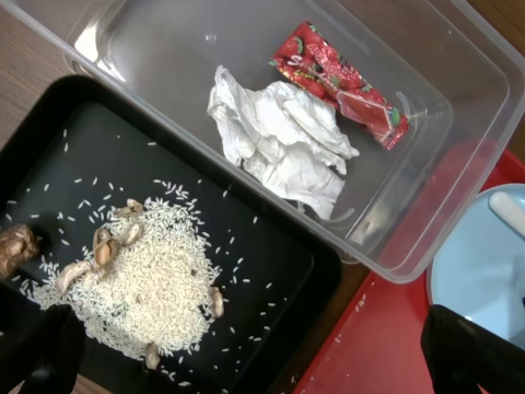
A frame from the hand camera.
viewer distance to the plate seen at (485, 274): 364 mm.
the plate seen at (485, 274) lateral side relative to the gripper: Right.
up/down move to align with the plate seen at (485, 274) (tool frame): Down: 159 mm.
